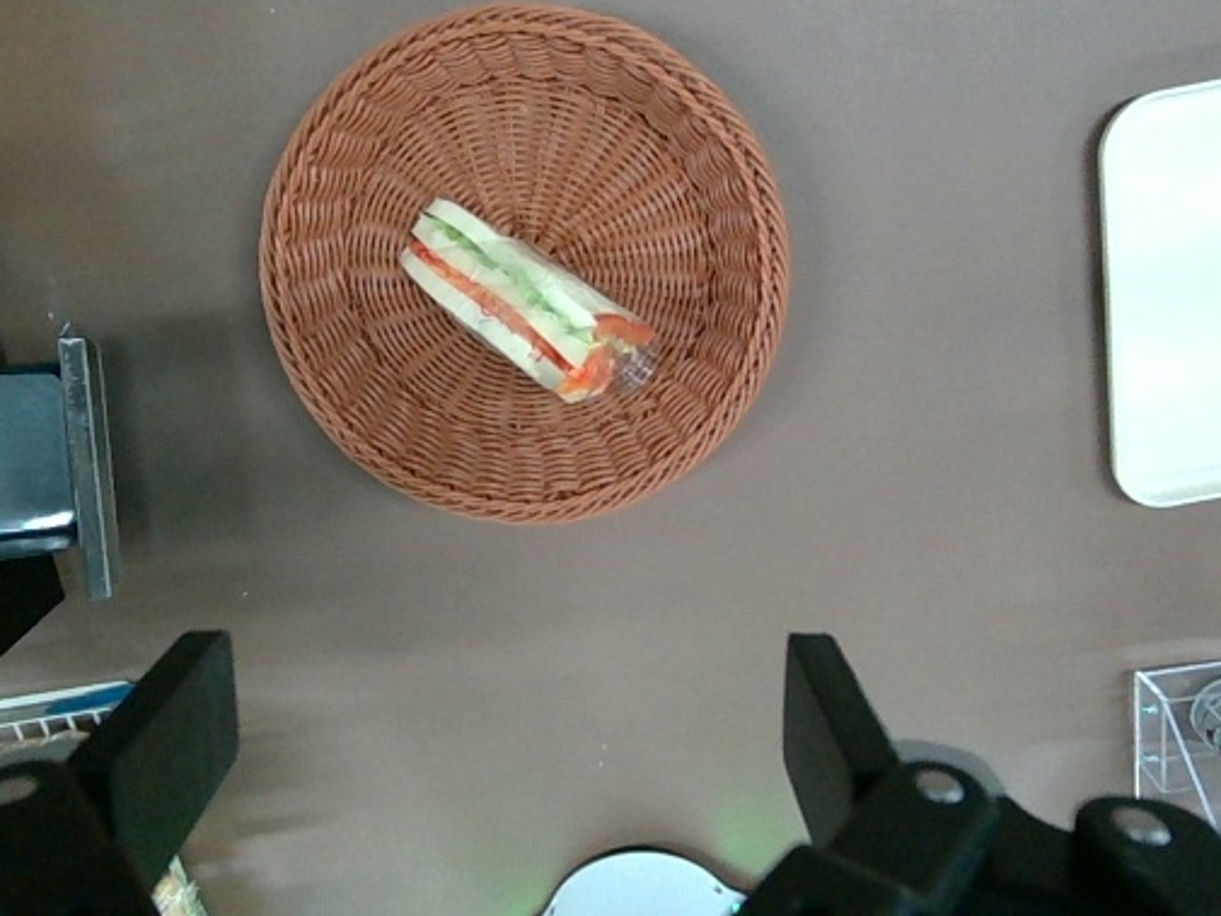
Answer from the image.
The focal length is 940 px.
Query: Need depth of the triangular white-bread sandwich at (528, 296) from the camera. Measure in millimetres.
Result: Approx. 477 mm.
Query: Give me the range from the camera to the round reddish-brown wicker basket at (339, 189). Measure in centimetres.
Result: Approx. 53.7 cm.
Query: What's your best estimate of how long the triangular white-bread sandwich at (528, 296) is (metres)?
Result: Approx. 0.163 m.
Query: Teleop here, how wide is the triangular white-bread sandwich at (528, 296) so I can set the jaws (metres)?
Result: Approx. 0.052 m.
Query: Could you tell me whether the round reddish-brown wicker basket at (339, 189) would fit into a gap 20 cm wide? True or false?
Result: False.
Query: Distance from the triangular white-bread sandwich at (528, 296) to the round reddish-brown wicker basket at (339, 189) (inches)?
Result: Approx. 5.6 in.
